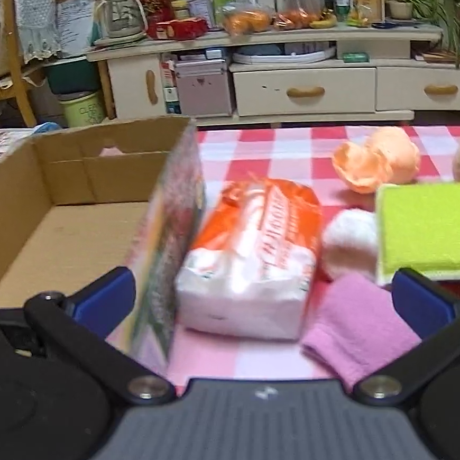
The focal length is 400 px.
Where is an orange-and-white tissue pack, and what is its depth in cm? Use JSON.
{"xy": [252, 253], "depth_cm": 26.1}
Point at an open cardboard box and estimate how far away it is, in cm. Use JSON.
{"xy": [56, 215], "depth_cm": 43.0}
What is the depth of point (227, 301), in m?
0.251
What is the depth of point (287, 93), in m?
1.448
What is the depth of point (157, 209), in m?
0.255
